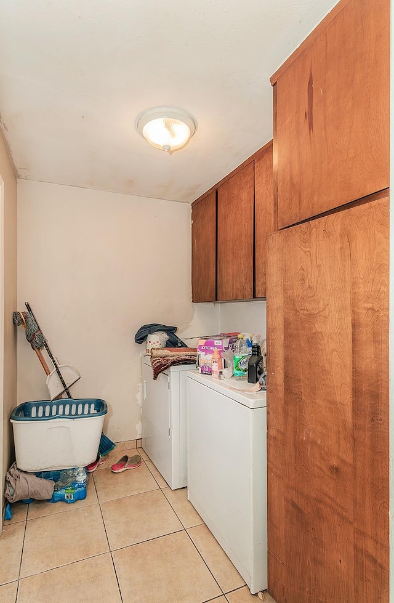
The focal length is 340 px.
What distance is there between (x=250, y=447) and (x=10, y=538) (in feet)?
4.97

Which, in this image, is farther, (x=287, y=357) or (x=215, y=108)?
(x=215, y=108)

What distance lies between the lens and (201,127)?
2.01 metres

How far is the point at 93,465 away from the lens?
272 centimetres

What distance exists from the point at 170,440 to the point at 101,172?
2066 mm

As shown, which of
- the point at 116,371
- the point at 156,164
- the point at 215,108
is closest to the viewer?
the point at 215,108

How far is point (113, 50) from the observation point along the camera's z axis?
1412 millimetres

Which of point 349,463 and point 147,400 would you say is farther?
point 147,400

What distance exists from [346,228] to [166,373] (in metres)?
1.70

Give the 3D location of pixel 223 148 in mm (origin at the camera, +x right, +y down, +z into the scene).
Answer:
(174, -1015, 2273)

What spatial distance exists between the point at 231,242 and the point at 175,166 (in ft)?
2.31

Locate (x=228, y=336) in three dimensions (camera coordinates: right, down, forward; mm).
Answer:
(258, 285, 2777)

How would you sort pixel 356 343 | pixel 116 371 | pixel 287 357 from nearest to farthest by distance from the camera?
pixel 356 343 → pixel 287 357 → pixel 116 371

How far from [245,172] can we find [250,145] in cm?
25

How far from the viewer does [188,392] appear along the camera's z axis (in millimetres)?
2219

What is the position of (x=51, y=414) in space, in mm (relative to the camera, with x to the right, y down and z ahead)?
(-1105, 860, 2596)

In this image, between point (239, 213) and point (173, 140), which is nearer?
point (173, 140)

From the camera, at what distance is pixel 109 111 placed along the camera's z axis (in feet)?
5.99

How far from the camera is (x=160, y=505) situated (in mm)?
2219

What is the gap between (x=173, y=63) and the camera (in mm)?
1483

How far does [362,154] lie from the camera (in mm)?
1111

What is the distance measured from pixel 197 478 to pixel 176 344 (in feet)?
4.02

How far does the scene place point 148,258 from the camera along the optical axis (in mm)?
3227
